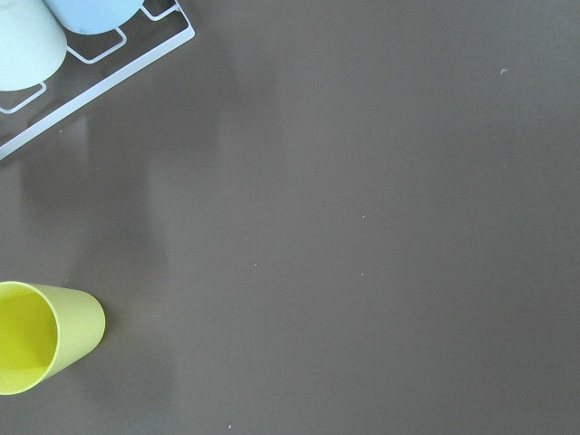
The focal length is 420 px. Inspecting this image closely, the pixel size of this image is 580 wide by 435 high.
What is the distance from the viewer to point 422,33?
37.2 cm

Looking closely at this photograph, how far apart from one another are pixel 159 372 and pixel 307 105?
26.1 cm

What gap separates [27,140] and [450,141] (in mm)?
379

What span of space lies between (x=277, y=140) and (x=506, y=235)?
8.13 inches

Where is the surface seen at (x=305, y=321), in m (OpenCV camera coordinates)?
(0.013, 0.084, 0.349)

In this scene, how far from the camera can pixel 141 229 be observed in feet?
1.213

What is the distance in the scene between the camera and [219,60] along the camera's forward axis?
0.384m

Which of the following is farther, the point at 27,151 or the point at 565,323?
the point at 27,151

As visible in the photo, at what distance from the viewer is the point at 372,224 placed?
1.164ft

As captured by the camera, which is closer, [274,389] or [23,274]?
[274,389]

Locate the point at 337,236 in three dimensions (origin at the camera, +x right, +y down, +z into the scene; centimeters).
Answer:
(4.0, 1.4, 35.6)

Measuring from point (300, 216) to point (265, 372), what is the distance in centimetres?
13.3

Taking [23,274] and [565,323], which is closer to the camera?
[565,323]

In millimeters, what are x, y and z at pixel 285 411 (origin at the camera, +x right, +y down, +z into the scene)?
(-4, 156, 342)

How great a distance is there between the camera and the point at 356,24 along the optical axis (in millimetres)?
378

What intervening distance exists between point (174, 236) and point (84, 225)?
0.083 meters

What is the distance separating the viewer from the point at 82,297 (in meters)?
0.341

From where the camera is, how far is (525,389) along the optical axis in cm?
33.0

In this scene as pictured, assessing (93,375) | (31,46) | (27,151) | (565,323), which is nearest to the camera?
(31,46)

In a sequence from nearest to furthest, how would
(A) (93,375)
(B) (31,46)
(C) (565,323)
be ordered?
(B) (31,46), (C) (565,323), (A) (93,375)

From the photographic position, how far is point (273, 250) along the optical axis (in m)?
0.359

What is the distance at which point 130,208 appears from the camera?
0.373m

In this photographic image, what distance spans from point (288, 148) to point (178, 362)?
8.07 inches
